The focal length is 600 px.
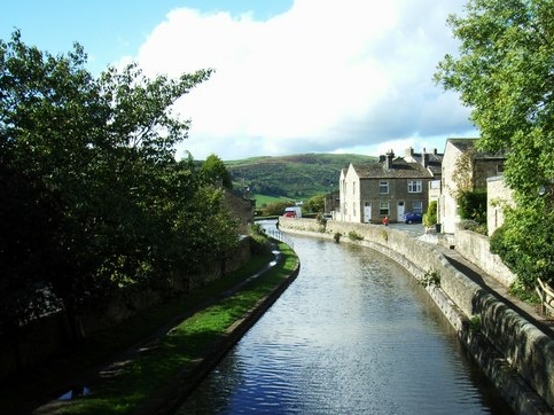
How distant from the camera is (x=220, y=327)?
20.4 metres

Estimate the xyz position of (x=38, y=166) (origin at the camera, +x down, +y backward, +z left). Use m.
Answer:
(-0.93, -14.18, 5.51)

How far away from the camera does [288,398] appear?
14.5m

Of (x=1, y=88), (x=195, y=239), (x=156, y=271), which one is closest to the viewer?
(x=1, y=88)

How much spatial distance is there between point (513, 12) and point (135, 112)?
12226mm

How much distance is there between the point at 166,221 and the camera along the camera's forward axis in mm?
16828

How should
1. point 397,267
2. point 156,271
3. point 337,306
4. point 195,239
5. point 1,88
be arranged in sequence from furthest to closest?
point 397,267, point 337,306, point 195,239, point 156,271, point 1,88

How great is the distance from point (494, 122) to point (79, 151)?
438 inches

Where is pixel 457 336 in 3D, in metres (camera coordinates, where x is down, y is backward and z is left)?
(4.53, -20.82, -6.33)

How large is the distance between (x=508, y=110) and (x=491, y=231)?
21.8 m

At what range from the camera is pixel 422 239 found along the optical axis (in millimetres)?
46460

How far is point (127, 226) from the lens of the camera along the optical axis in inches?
550

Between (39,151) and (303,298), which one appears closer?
(39,151)

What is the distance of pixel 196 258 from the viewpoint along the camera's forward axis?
19700 mm

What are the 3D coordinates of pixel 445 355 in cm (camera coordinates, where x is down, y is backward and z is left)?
(459, -1832, -522)

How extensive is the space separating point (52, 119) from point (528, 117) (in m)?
12.0

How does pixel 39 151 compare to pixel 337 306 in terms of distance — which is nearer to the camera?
pixel 39 151

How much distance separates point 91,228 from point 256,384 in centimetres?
580

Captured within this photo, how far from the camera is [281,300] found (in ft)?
94.9

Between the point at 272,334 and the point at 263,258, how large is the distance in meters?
24.4

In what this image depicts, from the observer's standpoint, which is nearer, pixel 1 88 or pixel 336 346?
pixel 1 88

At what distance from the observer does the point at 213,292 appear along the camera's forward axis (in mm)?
28309

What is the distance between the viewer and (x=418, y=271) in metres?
36.3
